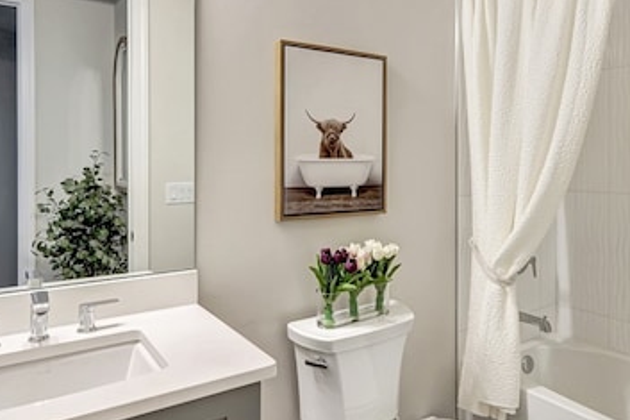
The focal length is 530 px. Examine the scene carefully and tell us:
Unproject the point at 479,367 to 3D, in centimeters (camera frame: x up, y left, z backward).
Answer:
(-59, -62, -199)

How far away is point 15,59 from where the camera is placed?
137cm

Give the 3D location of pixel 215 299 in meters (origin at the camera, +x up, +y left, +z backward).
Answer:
(-0.27, 0.30, -1.68)

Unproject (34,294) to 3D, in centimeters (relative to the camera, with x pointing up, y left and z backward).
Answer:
(-19, 66, -134)

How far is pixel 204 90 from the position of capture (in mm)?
1602

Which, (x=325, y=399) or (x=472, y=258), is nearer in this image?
(x=325, y=399)

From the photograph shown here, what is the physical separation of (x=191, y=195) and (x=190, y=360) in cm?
55

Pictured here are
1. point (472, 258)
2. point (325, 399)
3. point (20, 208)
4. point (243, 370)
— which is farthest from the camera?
point (472, 258)

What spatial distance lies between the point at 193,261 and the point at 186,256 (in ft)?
0.09

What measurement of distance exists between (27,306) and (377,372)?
1.01 m

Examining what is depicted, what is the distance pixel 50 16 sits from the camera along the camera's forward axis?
1408 mm

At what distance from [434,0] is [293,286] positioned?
4.10 ft

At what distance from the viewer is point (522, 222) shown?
5.91ft

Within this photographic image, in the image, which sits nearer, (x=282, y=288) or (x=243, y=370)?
(x=243, y=370)

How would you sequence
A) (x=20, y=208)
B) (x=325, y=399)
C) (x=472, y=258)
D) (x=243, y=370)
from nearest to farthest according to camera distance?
(x=243, y=370) < (x=20, y=208) < (x=325, y=399) < (x=472, y=258)

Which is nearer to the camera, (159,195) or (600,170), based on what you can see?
(159,195)

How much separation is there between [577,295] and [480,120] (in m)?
1.11

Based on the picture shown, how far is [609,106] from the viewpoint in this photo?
7.52 ft

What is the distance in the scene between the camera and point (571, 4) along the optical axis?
164cm

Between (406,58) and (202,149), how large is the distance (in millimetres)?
895

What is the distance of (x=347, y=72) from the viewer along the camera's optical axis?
1.85 metres

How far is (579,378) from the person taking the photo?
2.36 meters

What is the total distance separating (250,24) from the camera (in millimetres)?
1658
